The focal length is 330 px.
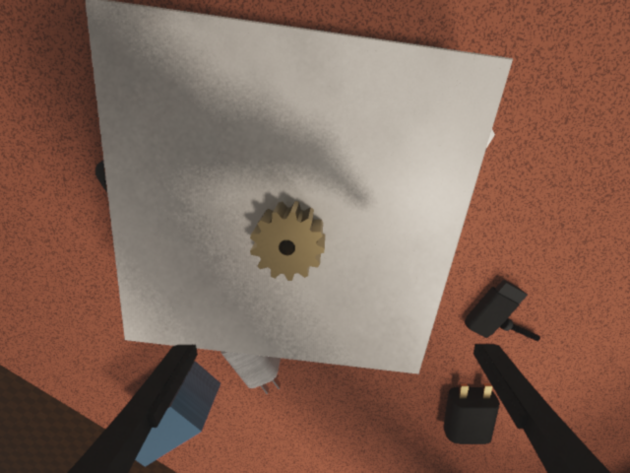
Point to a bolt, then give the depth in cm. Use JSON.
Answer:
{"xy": [519, 330], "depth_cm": 28.4}

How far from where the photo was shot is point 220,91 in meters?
0.174

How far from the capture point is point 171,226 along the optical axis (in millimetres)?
203

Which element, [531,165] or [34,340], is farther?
[34,340]

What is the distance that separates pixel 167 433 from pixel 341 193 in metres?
0.258

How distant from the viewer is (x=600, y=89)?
8.65 inches

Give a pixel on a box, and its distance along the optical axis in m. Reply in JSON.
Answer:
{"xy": [286, 138], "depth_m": 0.181}

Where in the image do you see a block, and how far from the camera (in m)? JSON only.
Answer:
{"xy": [182, 415], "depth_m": 0.278}

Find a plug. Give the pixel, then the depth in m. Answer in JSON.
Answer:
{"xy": [494, 308], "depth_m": 0.272}

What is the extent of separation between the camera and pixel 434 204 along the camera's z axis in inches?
7.49

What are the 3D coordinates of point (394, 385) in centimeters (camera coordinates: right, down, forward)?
(7.9, 14.8, 32.4)

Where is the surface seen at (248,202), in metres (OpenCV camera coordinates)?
(-0.039, -0.020, 0.195)

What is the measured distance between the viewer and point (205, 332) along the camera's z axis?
9.12 inches

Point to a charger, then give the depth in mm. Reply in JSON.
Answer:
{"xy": [255, 369], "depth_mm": 282}

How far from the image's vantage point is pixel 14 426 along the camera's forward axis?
163.8 cm

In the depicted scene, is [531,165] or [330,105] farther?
[531,165]

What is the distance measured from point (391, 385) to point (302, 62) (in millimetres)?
296

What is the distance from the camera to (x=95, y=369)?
333 millimetres

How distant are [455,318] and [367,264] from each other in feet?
0.455

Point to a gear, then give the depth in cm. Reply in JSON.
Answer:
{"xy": [285, 250], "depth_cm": 18.8}

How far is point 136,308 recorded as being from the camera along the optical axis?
0.227 meters

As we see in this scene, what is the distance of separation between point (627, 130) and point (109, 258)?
416mm
